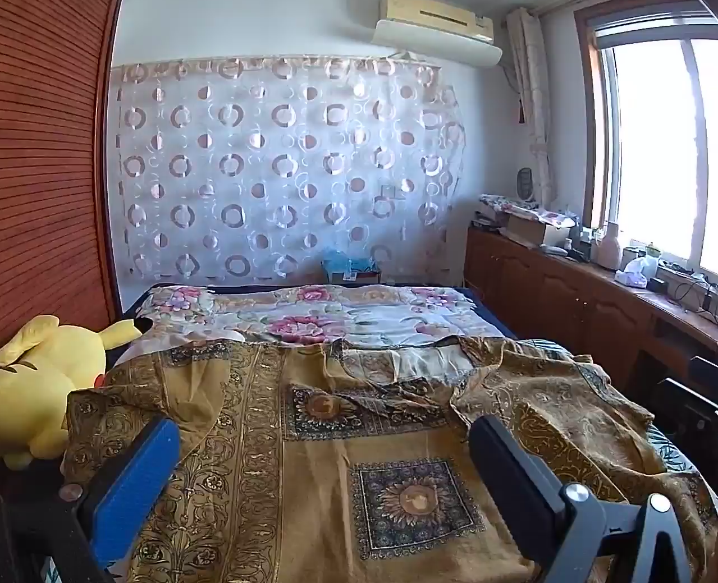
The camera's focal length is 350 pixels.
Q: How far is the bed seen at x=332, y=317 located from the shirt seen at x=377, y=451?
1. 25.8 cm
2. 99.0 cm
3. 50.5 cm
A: 2
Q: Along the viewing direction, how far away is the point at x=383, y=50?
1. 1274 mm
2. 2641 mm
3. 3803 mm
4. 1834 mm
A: 4
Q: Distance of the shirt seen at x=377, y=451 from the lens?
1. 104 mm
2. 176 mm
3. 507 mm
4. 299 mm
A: 4
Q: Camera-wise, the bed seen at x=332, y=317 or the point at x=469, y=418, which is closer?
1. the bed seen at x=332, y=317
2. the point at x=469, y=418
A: 2
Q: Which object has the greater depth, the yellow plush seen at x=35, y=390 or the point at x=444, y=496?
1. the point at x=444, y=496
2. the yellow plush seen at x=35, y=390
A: 2
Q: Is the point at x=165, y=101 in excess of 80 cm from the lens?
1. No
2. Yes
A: 2
